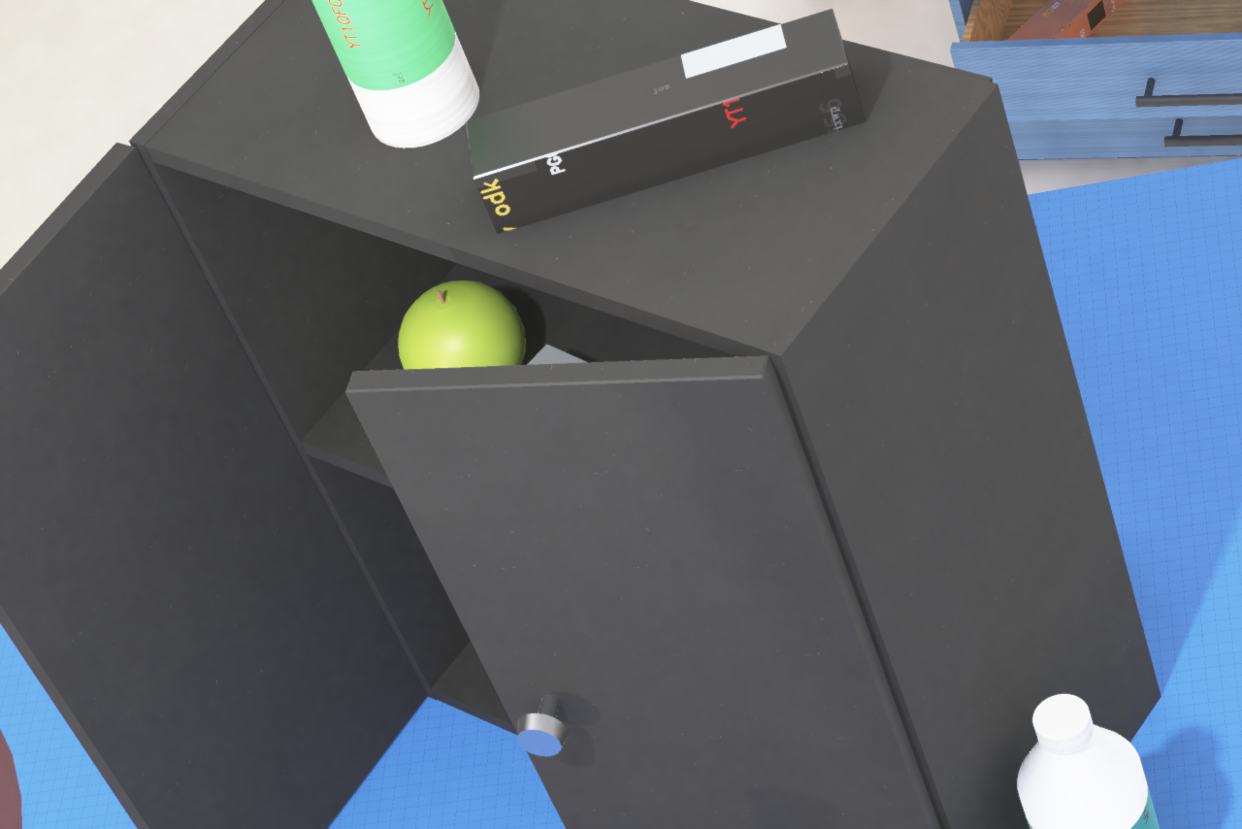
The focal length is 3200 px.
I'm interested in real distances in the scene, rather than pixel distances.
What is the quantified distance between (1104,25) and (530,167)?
6.217 feet

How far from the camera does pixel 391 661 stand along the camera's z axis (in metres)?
2.014

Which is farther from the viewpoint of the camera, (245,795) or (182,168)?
(245,795)

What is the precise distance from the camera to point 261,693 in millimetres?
1917

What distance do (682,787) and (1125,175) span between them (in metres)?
1.773

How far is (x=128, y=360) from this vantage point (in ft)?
5.748

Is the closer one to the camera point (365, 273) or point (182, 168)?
point (182, 168)

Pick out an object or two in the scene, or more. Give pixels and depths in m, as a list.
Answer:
- box (664, 121): 1.544 m

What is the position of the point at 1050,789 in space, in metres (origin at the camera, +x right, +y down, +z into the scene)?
(0.228, 0.199, 1.696)

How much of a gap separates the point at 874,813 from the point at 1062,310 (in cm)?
52.9

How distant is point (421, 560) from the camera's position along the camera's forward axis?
2001 mm

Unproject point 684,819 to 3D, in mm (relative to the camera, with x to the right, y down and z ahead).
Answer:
(35, 223, 1757)

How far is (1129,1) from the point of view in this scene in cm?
335.9

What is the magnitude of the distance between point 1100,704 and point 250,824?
1.698 feet

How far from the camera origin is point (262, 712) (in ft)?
6.307

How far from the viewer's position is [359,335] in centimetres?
189.4

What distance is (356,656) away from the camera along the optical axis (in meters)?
1.984

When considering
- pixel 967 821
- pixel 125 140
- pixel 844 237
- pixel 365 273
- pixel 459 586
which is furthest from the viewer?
pixel 125 140
